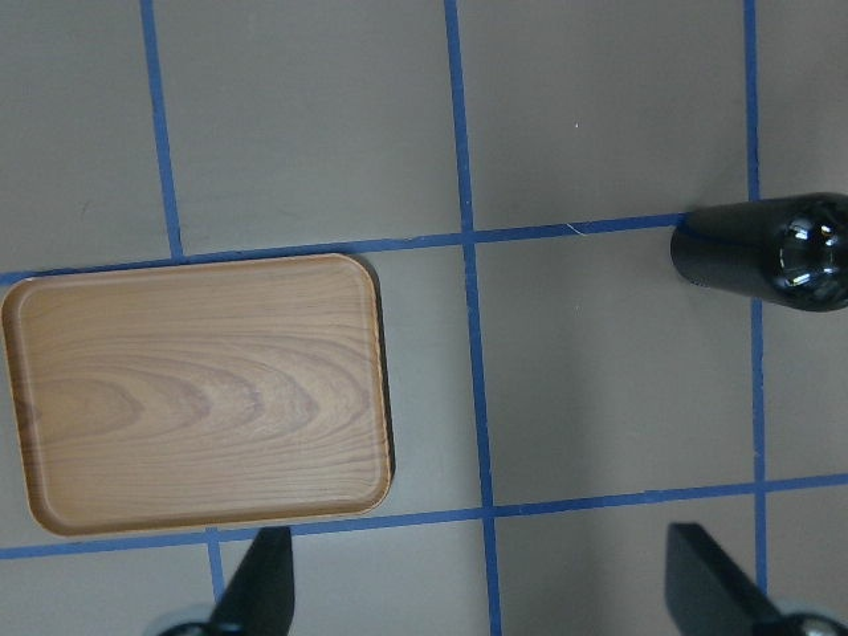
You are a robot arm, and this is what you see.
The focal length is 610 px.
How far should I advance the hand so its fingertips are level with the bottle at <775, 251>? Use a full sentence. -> The axial distance from the jaws to the bottle at <775, 251> is 222 mm.
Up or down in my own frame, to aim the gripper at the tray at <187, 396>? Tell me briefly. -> It's down in the gripper's frame.
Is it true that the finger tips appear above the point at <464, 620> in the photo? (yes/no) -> Yes.
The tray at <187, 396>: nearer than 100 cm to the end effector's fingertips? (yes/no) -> yes
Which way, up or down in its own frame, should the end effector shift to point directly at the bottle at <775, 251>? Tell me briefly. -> Move the gripper up.
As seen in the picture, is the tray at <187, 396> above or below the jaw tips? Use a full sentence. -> The tray at <187, 396> appears above the jaw tips in the picture.
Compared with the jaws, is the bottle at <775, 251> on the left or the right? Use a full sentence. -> The lateral correction needed for the bottle at <775, 251> is to the right.
